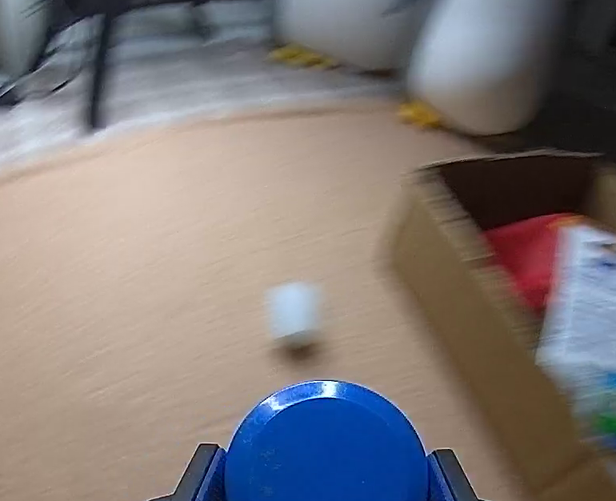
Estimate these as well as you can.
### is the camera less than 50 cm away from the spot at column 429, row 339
Yes

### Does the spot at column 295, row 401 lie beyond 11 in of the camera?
No

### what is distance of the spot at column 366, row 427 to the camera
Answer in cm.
11.0 cm

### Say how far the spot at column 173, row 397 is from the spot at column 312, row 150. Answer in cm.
20.9 cm

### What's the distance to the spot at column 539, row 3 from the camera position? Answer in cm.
32.0 cm

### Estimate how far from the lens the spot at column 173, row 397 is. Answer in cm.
20.0 cm

